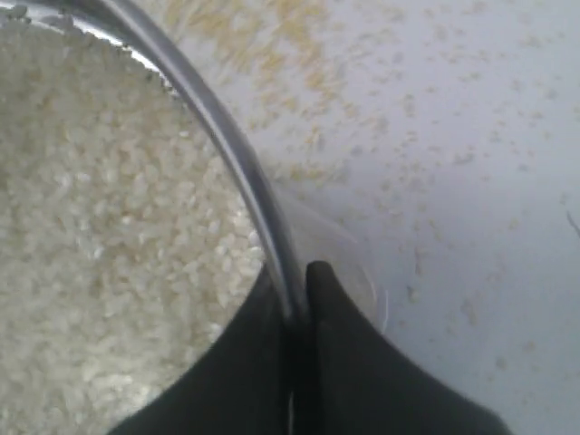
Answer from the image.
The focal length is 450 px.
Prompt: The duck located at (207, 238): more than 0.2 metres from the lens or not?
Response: Not in view

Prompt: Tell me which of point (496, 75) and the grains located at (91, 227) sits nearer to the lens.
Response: The grains located at (91, 227)

